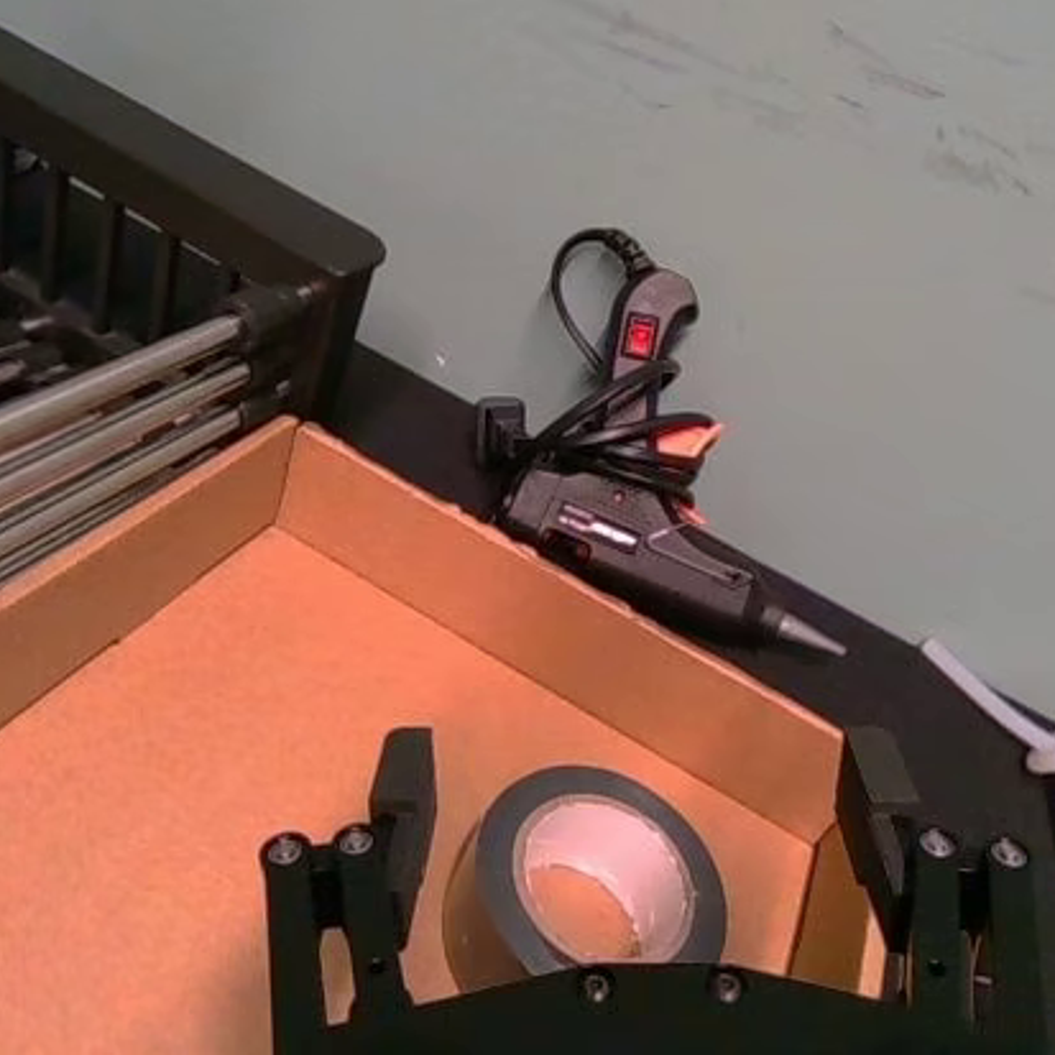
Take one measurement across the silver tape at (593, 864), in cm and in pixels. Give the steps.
True size ≈ 5.9 cm
Edge pixels: (450, 885), (708, 855)
Apparent size = √((708 − 450)² + (885 − 855)²) = 260 px
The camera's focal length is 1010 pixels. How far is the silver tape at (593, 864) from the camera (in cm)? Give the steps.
Depth = focal length × true size / apparent size = 1010 × 5.9 / 260 = 22.9 cm
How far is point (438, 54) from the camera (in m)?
0.358
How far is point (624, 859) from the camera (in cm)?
24.0
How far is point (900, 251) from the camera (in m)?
0.324
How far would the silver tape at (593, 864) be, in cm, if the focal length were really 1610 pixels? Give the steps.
Depth = focal length × true size / apparent size = 1610 × 5.9 / 260 = 36.5 cm
